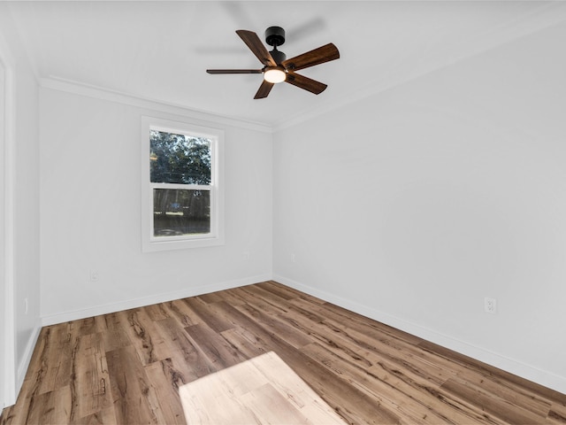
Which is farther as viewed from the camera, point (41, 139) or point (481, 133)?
point (41, 139)

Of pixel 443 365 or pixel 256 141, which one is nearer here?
pixel 443 365

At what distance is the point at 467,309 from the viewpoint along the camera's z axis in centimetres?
235

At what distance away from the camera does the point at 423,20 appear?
78.7 inches

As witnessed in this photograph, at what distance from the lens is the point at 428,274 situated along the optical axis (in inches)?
103

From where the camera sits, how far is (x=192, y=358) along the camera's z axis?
7.50 feet

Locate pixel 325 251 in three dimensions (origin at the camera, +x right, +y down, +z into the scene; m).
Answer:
(0.55, 0.49, 3.64)

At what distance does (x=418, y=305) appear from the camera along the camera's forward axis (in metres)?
2.69

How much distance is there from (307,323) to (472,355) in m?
1.43

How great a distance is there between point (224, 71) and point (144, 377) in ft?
7.62

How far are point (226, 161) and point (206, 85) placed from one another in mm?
1250

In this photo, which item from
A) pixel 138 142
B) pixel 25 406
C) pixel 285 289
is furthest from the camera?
pixel 285 289

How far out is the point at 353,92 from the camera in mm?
3176

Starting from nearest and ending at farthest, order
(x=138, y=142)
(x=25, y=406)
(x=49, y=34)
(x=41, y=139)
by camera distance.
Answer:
(x=25, y=406) < (x=49, y=34) < (x=41, y=139) < (x=138, y=142)

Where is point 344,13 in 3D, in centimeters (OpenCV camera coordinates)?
(41, -133, 192)

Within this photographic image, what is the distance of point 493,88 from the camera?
2164 mm

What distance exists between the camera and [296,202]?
4.08 m

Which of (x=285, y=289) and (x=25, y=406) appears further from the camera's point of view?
(x=285, y=289)

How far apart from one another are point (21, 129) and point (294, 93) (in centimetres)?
244

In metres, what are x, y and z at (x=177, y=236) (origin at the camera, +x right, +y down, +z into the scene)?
(-1.39, 0.32, 3.74)

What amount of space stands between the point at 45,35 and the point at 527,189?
12.1 feet

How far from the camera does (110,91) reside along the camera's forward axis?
3.13 m

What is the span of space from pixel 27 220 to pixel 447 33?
3537 millimetres
